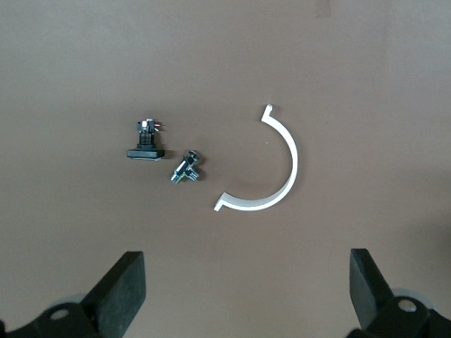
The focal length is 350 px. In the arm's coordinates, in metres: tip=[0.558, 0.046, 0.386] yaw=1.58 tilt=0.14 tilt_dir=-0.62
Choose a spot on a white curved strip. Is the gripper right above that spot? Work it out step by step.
White curved strip: at (227, 200)
Where the gripper would land: (285, 115)
Offset right in the picture ≈ -0.096 m
Offset up in the picture ≈ -0.139 m
Picture right, in the arm's axes = (cos(yaw), sin(yaw)) = (cos(1.58), sin(1.58)) = (-0.009, 1.000)
Picture up, in the arm's axes = (-sin(yaw), cos(yaw)) = (-1.000, -0.009)
Move = offset right × picture right + offset up × picture up = -0.096 × (-0.009, 1.000) + (-0.139) × (-1.000, -0.009) = (0.140, -0.095) m
Target = tip + move = (0.558, 0.046) + (0.140, -0.095) = (0.698, -0.049) m
Length of the move = √(0.140² + (-0.095)²) = 0.169 m
Lined up (within 0.02 m)? 0.169 ≥ 0.02, so no
